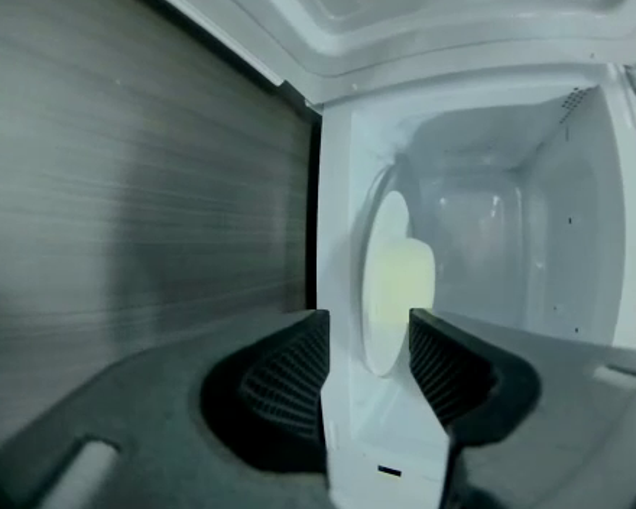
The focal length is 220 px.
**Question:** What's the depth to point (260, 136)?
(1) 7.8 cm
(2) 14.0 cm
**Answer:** 2

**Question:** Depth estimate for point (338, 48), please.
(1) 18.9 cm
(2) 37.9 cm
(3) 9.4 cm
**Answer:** 3

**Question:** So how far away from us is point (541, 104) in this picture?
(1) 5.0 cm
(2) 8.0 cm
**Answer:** 2

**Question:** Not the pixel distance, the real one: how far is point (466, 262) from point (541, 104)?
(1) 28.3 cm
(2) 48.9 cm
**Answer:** 1

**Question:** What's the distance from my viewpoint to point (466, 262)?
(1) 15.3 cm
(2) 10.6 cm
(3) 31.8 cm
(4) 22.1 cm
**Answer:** 3

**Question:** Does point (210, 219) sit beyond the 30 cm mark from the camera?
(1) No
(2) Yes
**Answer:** 1

